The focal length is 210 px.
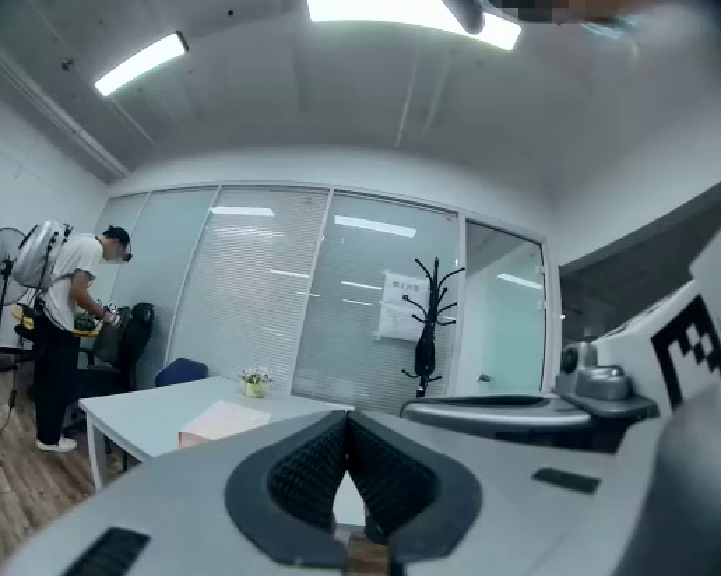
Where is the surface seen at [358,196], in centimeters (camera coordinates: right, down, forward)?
(-1.0, -74.9, 165.5)

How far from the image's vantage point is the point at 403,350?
53.41 inches

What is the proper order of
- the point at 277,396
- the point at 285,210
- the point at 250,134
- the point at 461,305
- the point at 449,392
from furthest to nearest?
the point at 250,134 → the point at 285,210 → the point at 461,305 → the point at 449,392 → the point at 277,396

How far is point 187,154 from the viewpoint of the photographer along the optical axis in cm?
178.7

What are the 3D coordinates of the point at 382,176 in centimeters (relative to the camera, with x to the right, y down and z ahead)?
(19.5, -95.5, 171.0)

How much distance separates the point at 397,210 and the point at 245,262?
1258 millimetres

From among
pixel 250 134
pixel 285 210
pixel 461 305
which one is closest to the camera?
pixel 461 305

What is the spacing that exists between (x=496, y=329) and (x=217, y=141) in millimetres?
3326

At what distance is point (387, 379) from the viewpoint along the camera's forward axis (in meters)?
1.30

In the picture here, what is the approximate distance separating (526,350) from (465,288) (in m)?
0.73

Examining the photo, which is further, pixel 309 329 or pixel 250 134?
pixel 250 134

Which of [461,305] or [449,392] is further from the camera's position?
[461,305]

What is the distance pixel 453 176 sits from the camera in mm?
1746

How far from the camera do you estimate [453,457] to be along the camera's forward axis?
0.204 feet

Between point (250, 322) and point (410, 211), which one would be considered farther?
point (410, 211)

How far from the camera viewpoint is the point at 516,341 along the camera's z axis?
56.68 inches

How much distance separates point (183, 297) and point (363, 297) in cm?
145.2

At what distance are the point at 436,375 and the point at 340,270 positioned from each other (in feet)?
3.22

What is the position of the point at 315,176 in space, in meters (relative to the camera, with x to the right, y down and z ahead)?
(-0.378, -0.971, 1.694)

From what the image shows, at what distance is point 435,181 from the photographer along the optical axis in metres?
1.72

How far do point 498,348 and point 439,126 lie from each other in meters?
2.20

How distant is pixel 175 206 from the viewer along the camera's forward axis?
1600 mm

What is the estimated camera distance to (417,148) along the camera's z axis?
180.6cm
